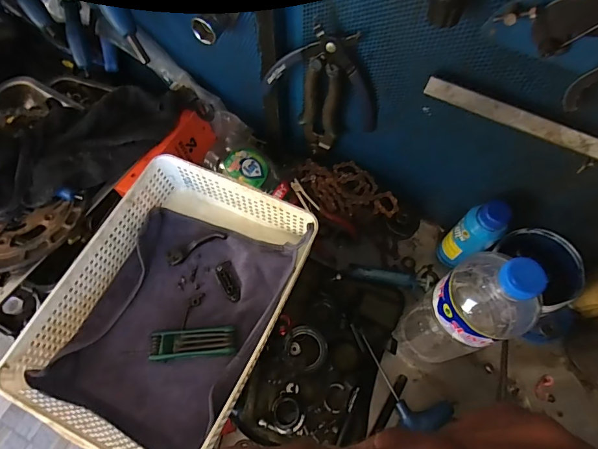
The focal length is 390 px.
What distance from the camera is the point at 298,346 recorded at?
0.53 m

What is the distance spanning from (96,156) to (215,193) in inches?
6.28

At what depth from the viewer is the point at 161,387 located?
47.4 centimetres

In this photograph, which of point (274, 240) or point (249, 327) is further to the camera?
point (274, 240)

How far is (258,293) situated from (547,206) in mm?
401

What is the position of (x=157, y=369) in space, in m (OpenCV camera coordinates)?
(-0.176, 0.180, 0.480)

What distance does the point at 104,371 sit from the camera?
481 millimetres

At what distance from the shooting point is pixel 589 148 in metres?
0.35

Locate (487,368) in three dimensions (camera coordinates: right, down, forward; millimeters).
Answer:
(251, 191, 515)

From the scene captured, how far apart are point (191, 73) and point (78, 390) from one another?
0.45 metres

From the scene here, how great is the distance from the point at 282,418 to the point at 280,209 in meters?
0.26

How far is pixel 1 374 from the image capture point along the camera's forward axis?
0.42 m

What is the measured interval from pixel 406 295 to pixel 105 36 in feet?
1.83

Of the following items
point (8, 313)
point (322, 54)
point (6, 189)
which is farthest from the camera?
point (8, 313)

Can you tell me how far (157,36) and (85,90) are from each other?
23.6 centimetres

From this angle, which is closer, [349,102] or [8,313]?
[349,102]

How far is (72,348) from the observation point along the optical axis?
1.604ft

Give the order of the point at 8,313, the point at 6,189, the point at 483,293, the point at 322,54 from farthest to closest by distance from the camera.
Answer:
the point at 8,313, the point at 6,189, the point at 322,54, the point at 483,293

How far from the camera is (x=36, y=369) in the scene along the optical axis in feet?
1.48

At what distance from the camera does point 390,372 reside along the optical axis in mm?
509

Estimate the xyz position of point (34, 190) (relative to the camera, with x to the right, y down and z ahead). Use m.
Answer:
(-0.333, -0.043, 0.487)

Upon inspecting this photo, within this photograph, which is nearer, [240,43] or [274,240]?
[240,43]

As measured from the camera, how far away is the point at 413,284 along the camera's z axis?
1.788 feet
